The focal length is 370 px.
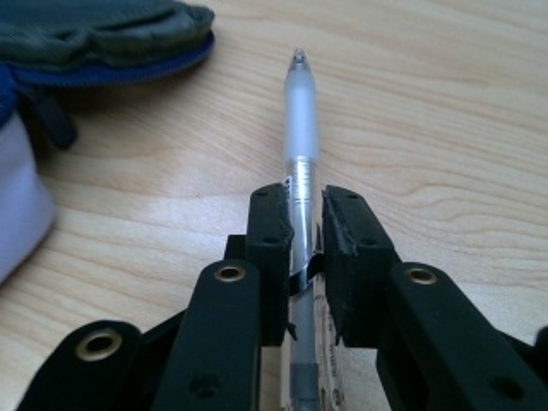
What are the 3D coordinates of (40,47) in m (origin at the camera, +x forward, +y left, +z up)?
(0.111, 0.071, 0.048)

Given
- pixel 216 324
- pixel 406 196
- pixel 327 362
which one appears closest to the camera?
pixel 216 324

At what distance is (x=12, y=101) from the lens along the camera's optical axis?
113 mm

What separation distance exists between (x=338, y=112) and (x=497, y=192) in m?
0.071

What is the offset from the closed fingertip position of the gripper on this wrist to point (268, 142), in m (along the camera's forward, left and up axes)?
(0.040, 0.011, 0.032)

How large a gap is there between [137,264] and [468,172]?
0.130 metres

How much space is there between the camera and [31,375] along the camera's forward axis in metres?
0.106

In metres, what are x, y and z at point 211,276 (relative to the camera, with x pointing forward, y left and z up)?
(0.070, 0.012, -0.013)

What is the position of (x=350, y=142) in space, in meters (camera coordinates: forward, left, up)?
(0.154, -0.031, 0.026)

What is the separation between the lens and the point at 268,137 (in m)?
0.154

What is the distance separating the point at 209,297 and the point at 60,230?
0.091 metres

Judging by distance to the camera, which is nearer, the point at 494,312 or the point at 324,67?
the point at 494,312

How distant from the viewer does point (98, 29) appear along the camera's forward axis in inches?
5.04

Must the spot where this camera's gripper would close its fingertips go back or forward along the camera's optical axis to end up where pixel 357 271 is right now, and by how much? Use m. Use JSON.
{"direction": "back", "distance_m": 0.038}

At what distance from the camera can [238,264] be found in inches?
2.90

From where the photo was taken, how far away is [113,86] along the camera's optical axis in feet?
0.548

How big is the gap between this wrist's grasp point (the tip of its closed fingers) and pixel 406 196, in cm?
5.1

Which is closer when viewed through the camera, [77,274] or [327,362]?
[327,362]

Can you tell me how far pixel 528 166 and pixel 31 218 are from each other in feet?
0.604

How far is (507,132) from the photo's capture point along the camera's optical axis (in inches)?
6.28

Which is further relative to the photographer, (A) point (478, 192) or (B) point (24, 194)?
(A) point (478, 192)

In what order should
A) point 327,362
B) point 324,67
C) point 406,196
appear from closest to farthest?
point 327,362 → point 406,196 → point 324,67

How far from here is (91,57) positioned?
0.385 feet

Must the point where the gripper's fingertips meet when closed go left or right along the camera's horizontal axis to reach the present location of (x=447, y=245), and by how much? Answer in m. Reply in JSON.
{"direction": "right", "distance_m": 0.053}

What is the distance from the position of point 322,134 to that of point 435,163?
47 mm

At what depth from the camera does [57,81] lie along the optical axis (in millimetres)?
117

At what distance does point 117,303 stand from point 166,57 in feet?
0.306
